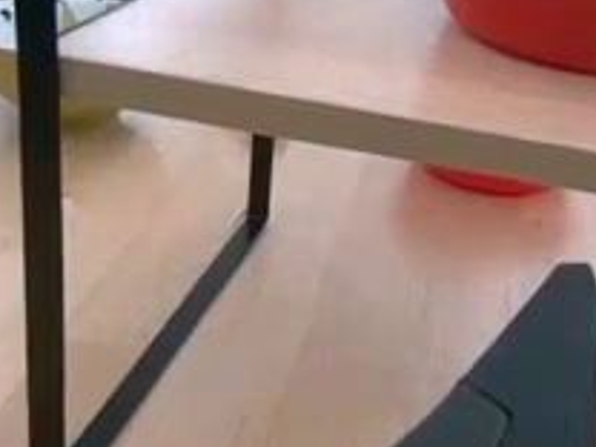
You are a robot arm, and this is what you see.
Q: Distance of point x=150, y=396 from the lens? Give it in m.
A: 0.373
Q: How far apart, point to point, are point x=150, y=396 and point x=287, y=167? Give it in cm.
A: 21.5
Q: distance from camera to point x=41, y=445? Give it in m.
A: 0.315
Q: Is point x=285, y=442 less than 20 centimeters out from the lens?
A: Nope.
